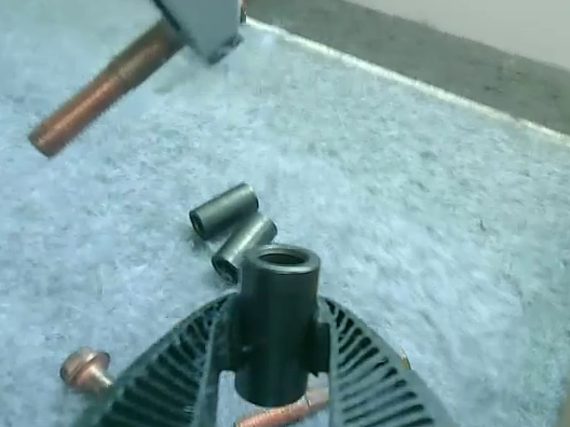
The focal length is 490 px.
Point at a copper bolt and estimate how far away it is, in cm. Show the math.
Position in the image: (84, 368)
Endpoints: (62, 364), (106, 375)
Span in the image = sqrt((106 - 62)^2 + (375 - 364)^2) = 45 px
True span ≈ 1.7 cm
Depth = focal length * true span / span in the image = 490 * 1.7 / 45 = 18.5 cm
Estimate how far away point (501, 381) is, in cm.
21.3
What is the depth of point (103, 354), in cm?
19.9
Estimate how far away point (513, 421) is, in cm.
20.1
